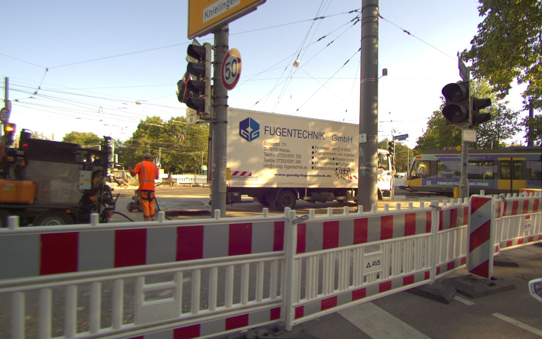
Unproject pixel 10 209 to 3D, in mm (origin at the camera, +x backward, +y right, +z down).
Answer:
(-5322, -5028, 691)

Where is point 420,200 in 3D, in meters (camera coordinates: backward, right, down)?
(-13.75, 7.29, 1.39)

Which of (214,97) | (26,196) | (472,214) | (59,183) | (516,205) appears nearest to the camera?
(472,214)

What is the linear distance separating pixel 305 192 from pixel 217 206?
6.70 metres

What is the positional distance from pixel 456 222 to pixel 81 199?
6868 millimetres

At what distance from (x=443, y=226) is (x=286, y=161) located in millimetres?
6674

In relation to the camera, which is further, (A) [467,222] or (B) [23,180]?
(B) [23,180]

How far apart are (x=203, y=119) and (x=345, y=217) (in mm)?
5598

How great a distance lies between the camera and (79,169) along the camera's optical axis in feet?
18.8

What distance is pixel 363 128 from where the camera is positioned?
31.6 feet

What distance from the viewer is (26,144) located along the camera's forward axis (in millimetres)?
5564

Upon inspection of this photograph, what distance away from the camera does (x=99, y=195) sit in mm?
6245

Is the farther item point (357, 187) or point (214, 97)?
point (357, 187)

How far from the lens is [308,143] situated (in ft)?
34.3

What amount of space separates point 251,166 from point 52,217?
17.8 feet

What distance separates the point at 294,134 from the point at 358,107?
7.91 feet

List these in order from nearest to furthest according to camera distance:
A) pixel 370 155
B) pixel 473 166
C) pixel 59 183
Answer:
1. pixel 59 183
2. pixel 370 155
3. pixel 473 166

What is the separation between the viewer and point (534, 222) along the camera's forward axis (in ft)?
18.0

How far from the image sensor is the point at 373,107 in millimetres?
9692

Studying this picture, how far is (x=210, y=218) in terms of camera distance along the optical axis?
324 inches

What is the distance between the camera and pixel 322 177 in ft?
35.3

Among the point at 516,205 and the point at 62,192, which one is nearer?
the point at 516,205

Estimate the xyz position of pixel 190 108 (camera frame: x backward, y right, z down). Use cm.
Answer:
(-485, -145, -105)
